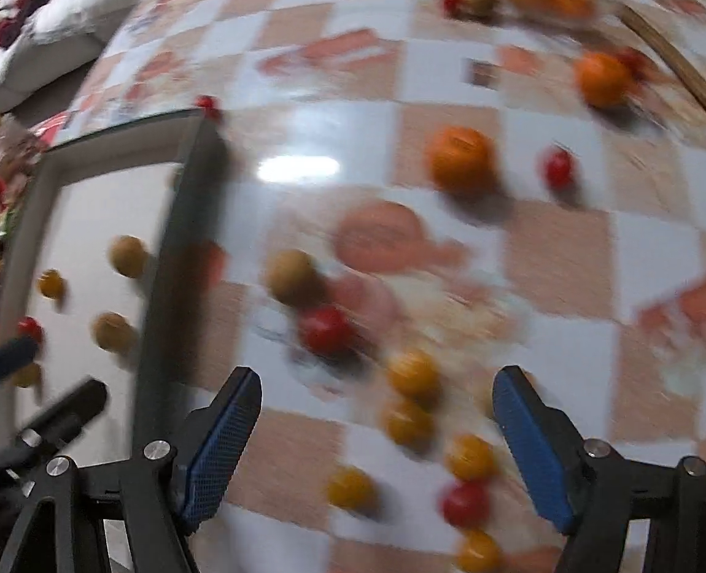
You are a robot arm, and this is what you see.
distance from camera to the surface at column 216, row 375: 197 mm.
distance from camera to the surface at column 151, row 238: 227 mm.
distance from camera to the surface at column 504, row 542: 145 mm.
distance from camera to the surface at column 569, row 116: 191 mm.
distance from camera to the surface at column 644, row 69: 186 mm.
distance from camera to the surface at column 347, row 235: 201 mm.
